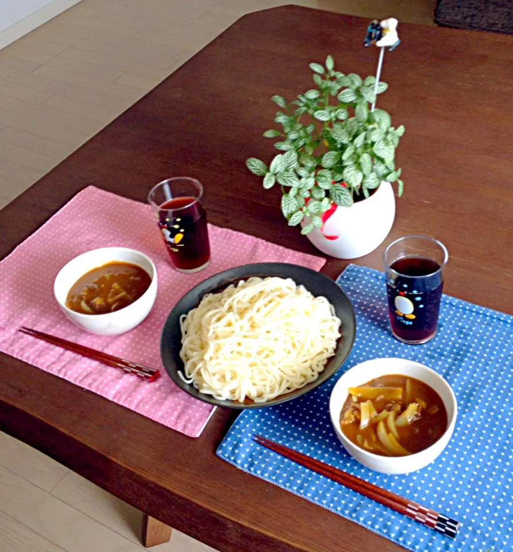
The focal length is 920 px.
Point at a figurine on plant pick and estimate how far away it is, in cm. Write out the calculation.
Position in the image: (382, 41)
Edge pixels: (373, 110), (385, 19)
Apparent size = √((385 − 373)² + (110 − 19)²) = 92 px
Actual size ≈ 10.1 cm
Depth = focal length × actual size / apparent size = 920 × 10.1 / 92 = 101.0 cm
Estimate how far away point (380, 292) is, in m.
1.072
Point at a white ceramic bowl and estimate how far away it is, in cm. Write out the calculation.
Position in the image: (377, 372)
Edge pixels: (356, 365), (432, 460)
Apparent size = √((432 − 356)² + (460 − 365)²) = 122 px
Actual size ≈ 12.1 cm
Depth = focal length × actual size / apparent size = 920 × 12.1 / 122 = 91.2 cm
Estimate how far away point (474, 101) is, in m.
1.328
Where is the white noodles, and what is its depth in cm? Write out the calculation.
Position in the image: (258, 340)
Edge pixels: (181, 357), (339, 321)
Apparent size = √((339 − 181)² + (357 − 321)²) = 162 px
Actual size ≈ 17.3 cm
Depth = focal length × actual size / apparent size = 920 × 17.3 / 162 = 98.2 cm
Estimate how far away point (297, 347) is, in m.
0.968
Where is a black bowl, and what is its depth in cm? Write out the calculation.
Position in the image: (245, 273)
Edge pixels: (160, 344), (351, 306)
Apparent size = √((351 − 160)² + (344 − 306)²) = 195 px
Actual size ≈ 21.9 cm
Depth = focal length × actual size / apparent size = 920 × 21.9 / 195 = 103.3 cm
